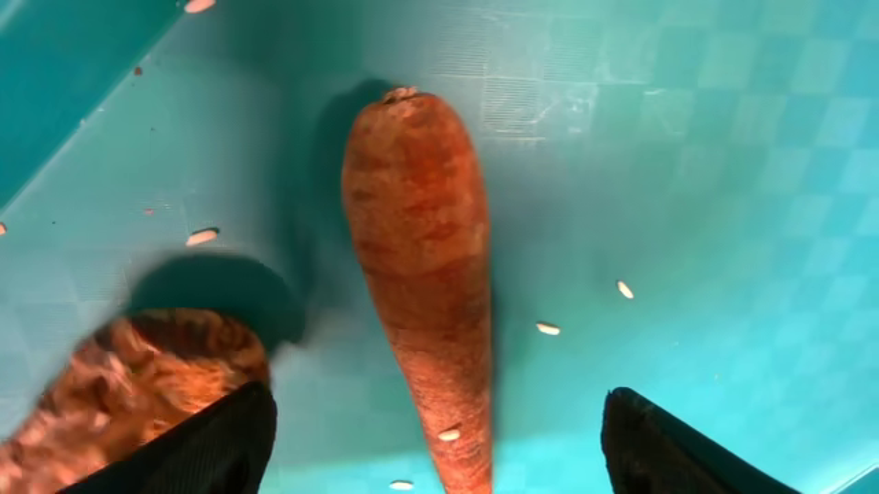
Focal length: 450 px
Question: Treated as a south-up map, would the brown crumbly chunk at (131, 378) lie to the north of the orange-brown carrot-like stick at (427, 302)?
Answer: yes

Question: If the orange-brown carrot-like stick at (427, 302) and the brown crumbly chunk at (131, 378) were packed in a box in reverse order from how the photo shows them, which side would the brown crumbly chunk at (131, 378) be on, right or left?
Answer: right

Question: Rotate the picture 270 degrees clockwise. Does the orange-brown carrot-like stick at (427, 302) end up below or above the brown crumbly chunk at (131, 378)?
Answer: above

